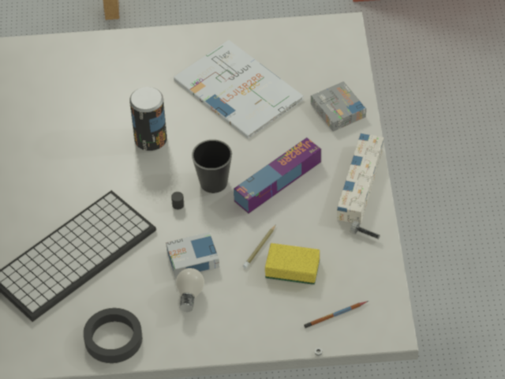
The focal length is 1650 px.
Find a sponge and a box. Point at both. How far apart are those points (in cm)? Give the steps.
Sponge: pixel (292, 264), depth: about 301.3 cm
Box: pixel (277, 175), depth: about 313.9 cm
Difference in the image plane: about 16.5 cm
Depth difference = 313.9 - 301.3 = 12.6 cm
Straight-line distance = sqrt(difference in the image plane^2 + depth difference^2) = sqrt(16.5^2 + 12.6^2) = 20.8 cm
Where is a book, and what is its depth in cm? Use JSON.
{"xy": [238, 88], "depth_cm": 333.2}
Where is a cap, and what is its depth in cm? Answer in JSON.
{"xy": [177, 200], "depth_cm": 312.4}
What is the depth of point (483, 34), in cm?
430.3
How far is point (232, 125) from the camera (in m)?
3.277
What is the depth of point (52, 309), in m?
3.002
